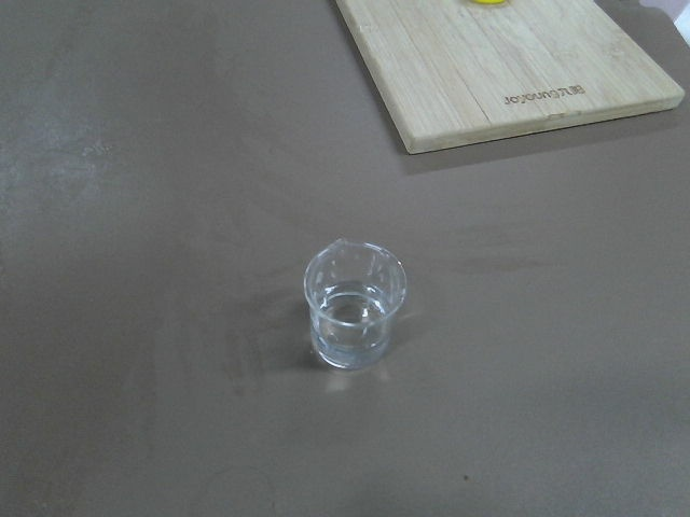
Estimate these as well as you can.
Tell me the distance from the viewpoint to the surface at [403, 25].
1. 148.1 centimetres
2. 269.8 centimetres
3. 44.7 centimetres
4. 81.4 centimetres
3
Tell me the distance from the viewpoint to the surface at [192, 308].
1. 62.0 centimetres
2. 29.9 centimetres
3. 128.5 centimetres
2
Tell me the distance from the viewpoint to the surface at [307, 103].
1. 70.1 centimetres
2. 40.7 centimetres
2
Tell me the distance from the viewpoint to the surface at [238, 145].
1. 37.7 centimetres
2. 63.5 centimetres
1
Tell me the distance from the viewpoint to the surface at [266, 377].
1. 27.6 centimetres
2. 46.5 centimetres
1
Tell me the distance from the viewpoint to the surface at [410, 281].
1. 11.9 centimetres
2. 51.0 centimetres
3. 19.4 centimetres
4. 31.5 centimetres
4
